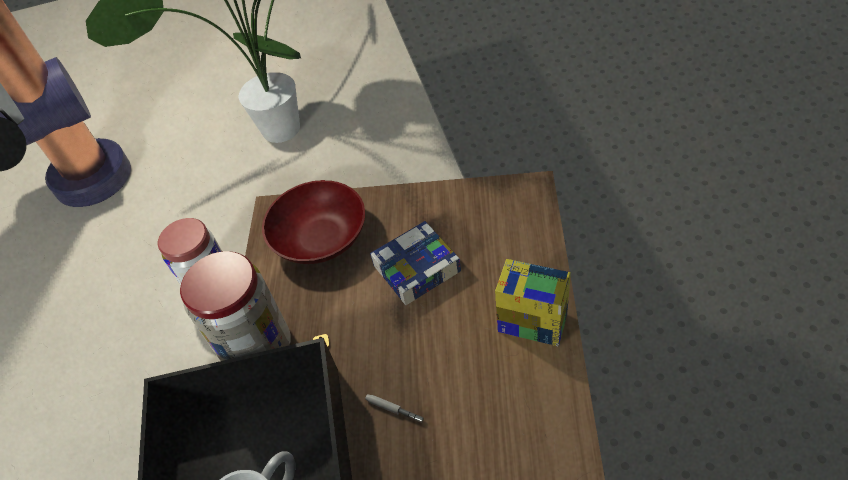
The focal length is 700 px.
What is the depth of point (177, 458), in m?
0.783
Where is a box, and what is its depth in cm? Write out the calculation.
Pixel: (532, 301)
Edges: (495, 294), (567, 310)
Span in the image = sqrt((567 - 495)^2 + (310 - 294)^2) = 74 px
Actual span ≈ 8.0 cm
Distance from the camera = focal length * actual span / span in the image = 700 * 8.0 / 74 = 75.7 cm
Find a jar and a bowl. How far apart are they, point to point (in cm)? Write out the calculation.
Jar: at (233, 306), depth ≈ 73.5 cm
Bowl: at (314, 222), depth ≈ 97.5 cm
Gap in the image plane ≈ 10.5 cm
Depth gap = 97.5 - 73.5 = 24.0 cm
Distance = sqrt(gap in the image plane^2 + depth gap^2) = sqrt(10.5^2 + 24.0^2) = 26.2 cm
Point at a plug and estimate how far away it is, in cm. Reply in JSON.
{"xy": [392, 407], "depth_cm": 78.4}
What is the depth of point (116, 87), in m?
1.231
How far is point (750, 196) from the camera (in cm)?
204.6
